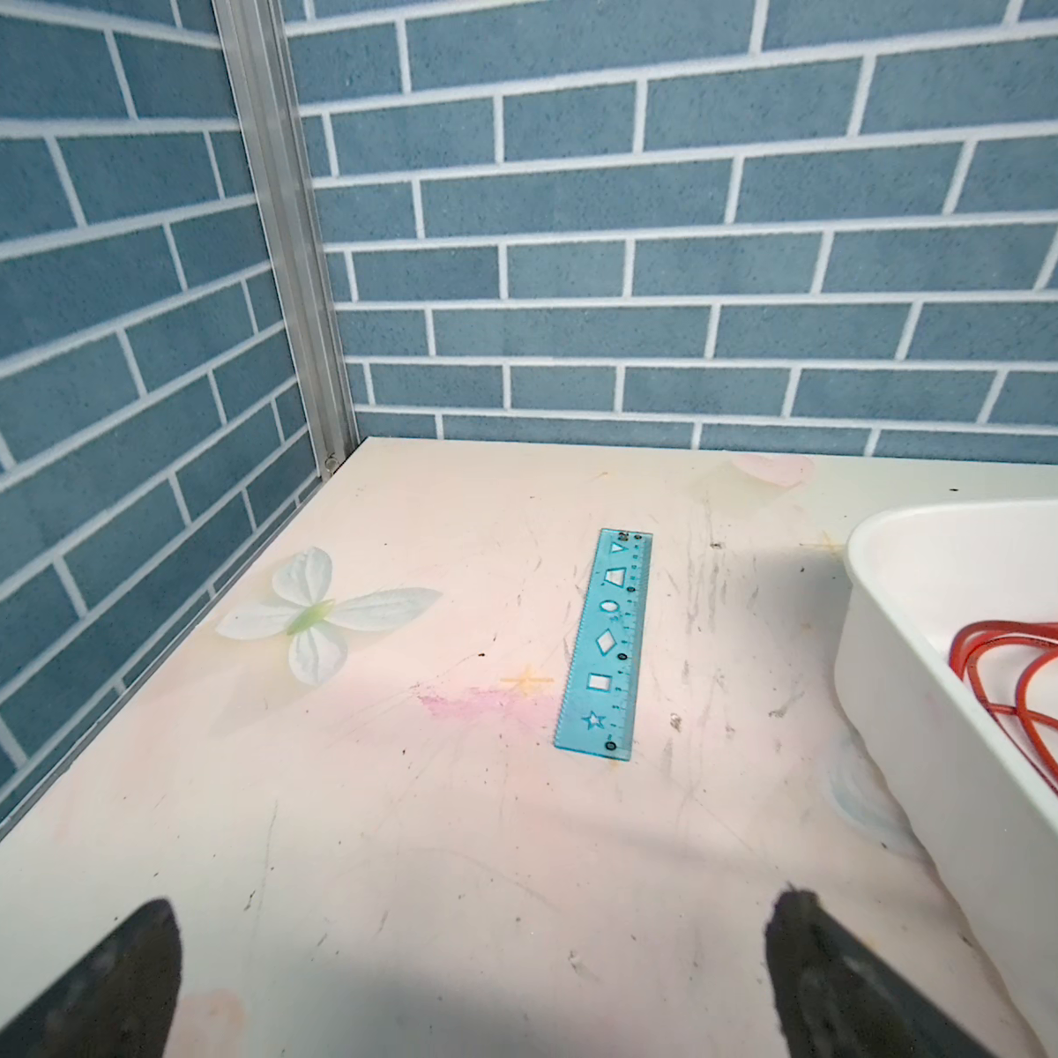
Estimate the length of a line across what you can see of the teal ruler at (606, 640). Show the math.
Real size ≈ 3.0 cm
Edge pixels: (578, 635), (640, 648)
Apparent size = sqrt((640 - 578)^2 + (648 - 635)^2) = 63 px
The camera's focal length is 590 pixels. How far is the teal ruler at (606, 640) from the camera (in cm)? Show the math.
Depth = focal length * real size / apparent size = 590 * 3.0 / 63 = 28.1 cm
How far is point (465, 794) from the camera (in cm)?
23.0
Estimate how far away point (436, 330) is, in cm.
49.2
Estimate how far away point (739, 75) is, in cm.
35.7
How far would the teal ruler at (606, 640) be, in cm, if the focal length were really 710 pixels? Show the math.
Depth = focal length * real size / apparent size = 710 * 3.0 / 63 = 33.8 cm
